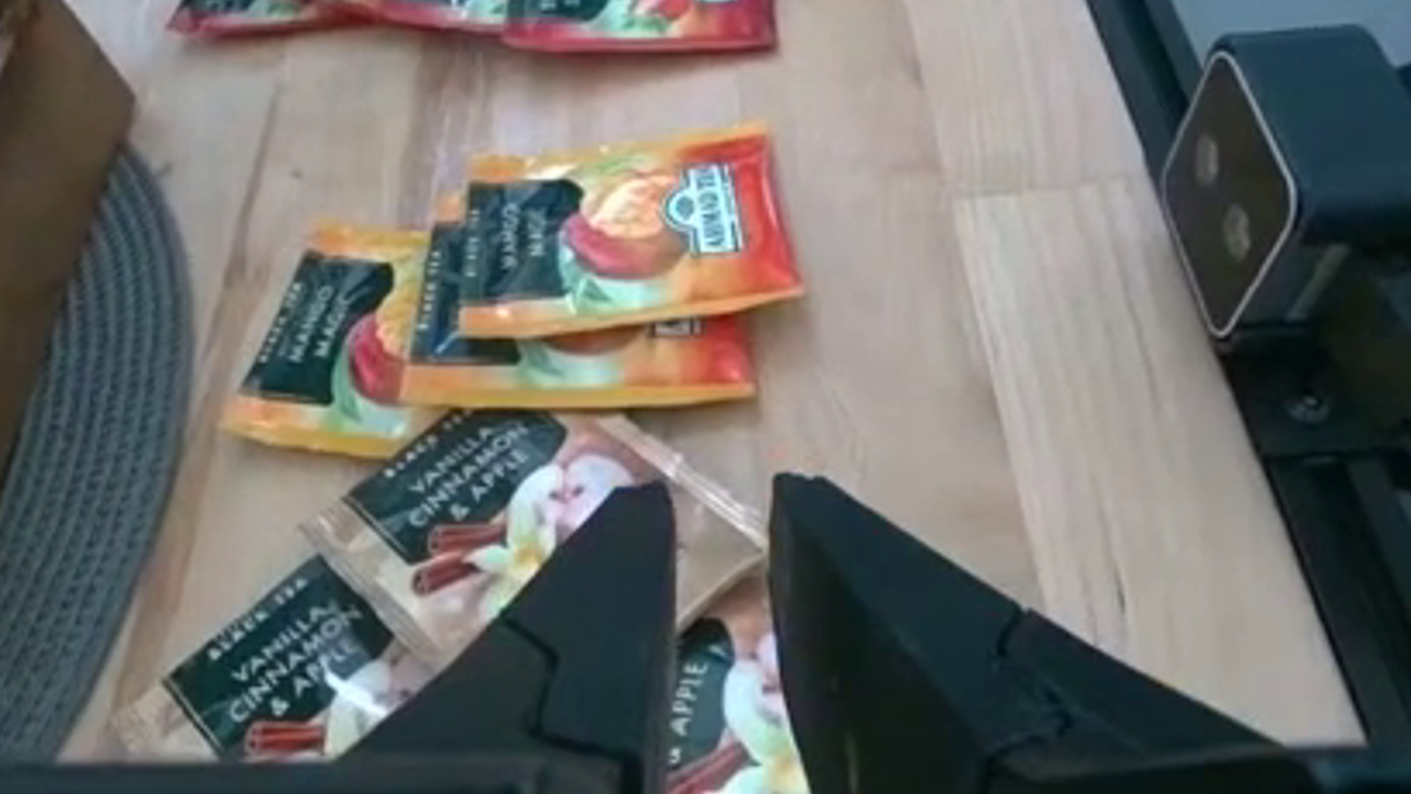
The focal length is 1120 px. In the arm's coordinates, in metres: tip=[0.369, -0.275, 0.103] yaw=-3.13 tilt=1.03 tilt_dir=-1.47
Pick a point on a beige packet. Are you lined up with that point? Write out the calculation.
Beige packet: at (722, 737)
Spot straight below the gripper: (756, 774)
Offset right in the image: about -0.005 m
Offset up in the image: about 0.007 m
Image right, in the arm's axes = (cos(yaw), sin(yaw)) = (cos(-3.13), sin(-3.13)) = (-1.000, -0.012)
Image up, in the arm's axes = (-sin(yaw), cos(yaw)) = (0.012, -1.000)
Move = offset right * image right + offset up * image up = -0.005 * (-1.000, -0.012) + 0.007 * (0.012, -1.000) = (0.005, -0.007) m
New position = tip + move = (0.369, -0.275) + (0.005, -0.007) = (0.374, -0.282) m
Distance to move = sqrt(0.005^2 + (-0.007)^2) = 0.009 m
Lined up (within 0.02 m)? 0.009 < 0.02, so yes
